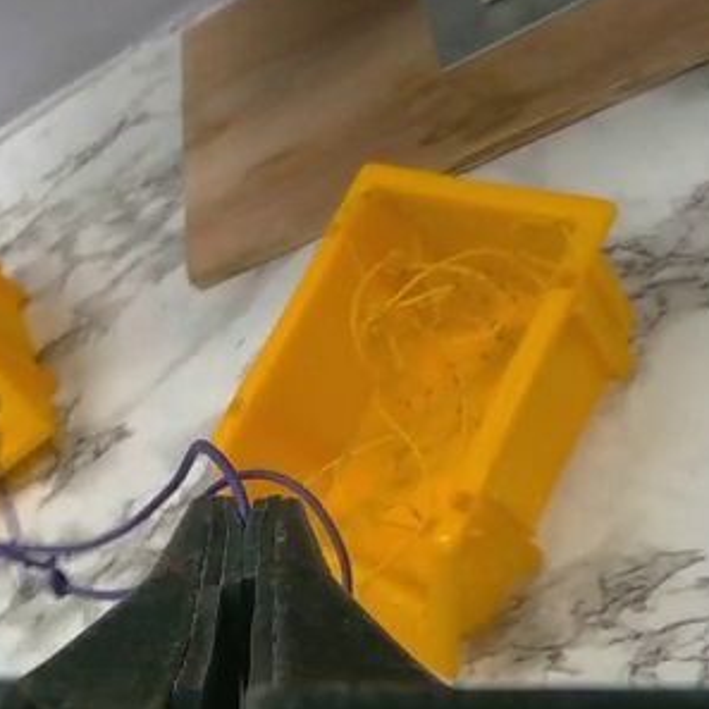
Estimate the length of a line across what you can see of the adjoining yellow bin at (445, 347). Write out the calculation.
Physical size ≈ 12.9 cm
Edge pixels: (290, 308), (565, 461)
Apparent size = √((565 - 290)² + (461 - 308)²) = 315 px
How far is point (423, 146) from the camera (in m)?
0.490
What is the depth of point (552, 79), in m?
0.463
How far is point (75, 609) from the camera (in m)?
0.500
